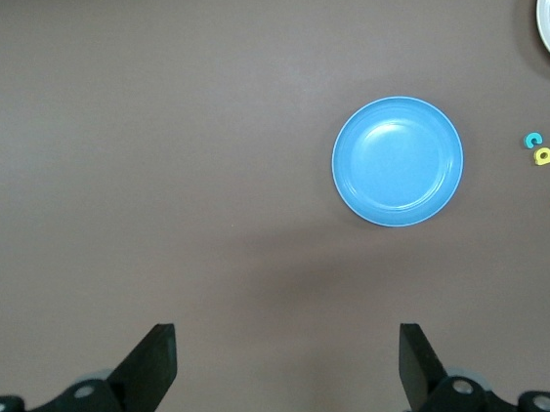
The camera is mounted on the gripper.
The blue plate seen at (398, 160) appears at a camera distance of 58.8 centimetres.
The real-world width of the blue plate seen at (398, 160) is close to 19.6 centimetres.
